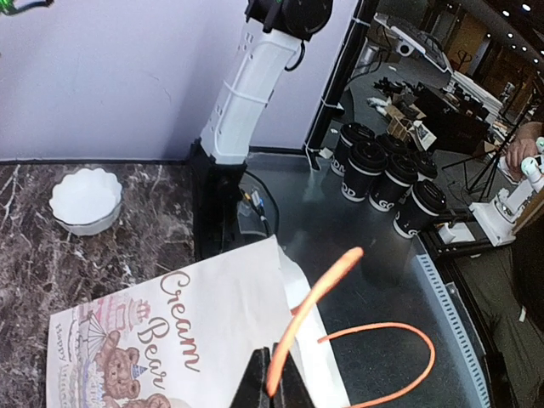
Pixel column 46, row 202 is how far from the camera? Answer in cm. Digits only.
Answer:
44.4
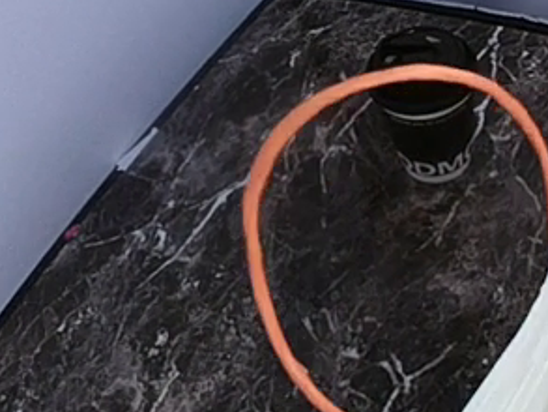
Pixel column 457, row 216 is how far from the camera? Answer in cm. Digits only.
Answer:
51.8
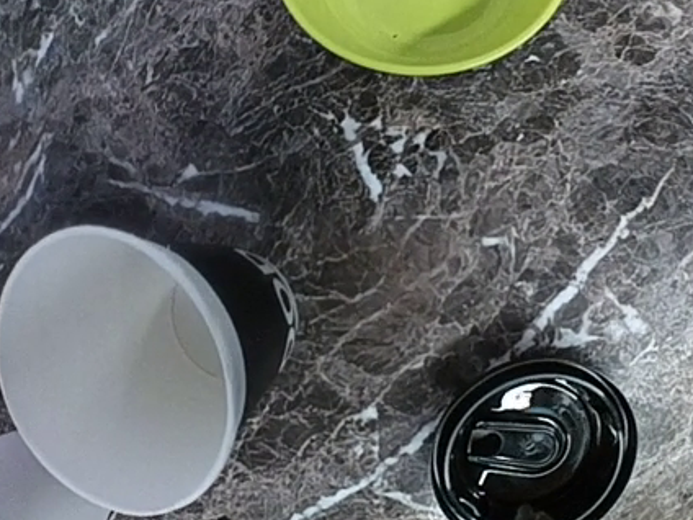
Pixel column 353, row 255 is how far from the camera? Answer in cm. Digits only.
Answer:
24.4
